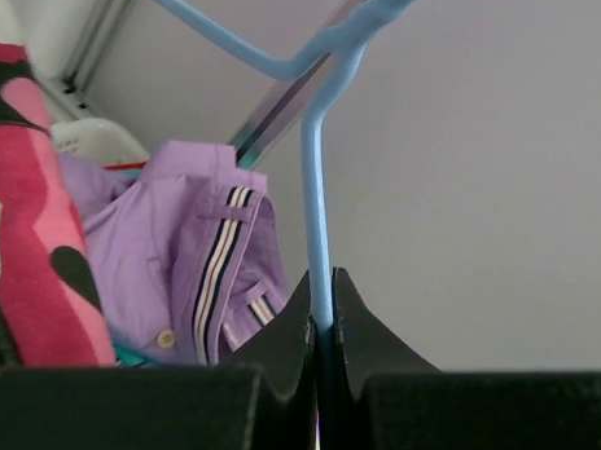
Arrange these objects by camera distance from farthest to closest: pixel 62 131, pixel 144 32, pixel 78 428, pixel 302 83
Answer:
pixel 144 32 > pixel 62 131 > pixel 302 83 > pixel 78 428

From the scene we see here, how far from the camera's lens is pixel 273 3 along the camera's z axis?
0.60 m

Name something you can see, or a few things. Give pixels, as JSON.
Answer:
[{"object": "blue hanger", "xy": [319, 181]}]

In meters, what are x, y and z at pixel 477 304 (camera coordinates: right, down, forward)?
(0.236, 0.106, 0.662)

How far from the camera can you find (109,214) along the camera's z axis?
402 millimetres

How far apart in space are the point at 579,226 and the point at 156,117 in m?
0.59

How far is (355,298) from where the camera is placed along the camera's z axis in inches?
4.64

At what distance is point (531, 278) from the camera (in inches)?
24.13

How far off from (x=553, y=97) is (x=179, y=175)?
38.9 cm

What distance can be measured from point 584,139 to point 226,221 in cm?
38.5

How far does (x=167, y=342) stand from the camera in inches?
16.13

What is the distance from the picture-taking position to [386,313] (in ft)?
2.41

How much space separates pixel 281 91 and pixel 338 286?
1.365 feet

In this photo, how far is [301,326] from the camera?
0.324 ft

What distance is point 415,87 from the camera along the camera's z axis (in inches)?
22.52

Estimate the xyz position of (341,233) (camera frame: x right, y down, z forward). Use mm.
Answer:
(58, 11, 705)

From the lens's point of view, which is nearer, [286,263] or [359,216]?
[359,216]
